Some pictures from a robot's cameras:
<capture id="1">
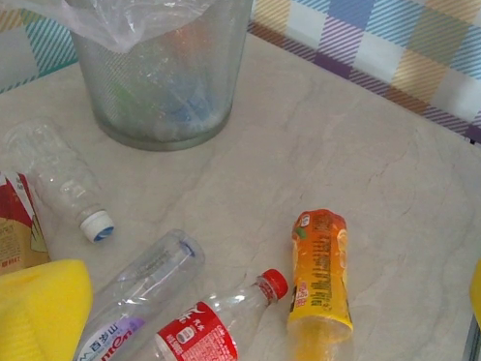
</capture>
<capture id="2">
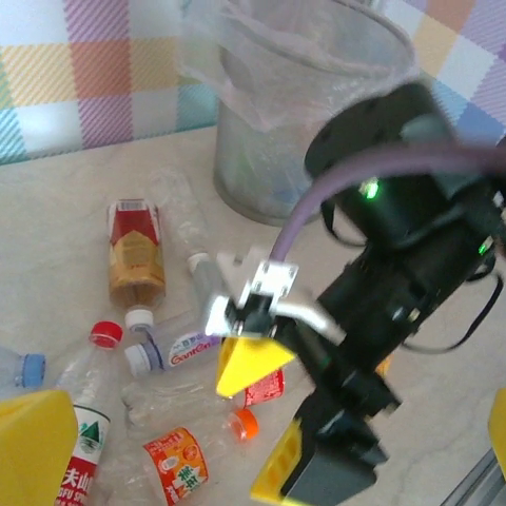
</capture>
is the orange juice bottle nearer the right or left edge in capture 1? right
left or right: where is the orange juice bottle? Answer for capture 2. left
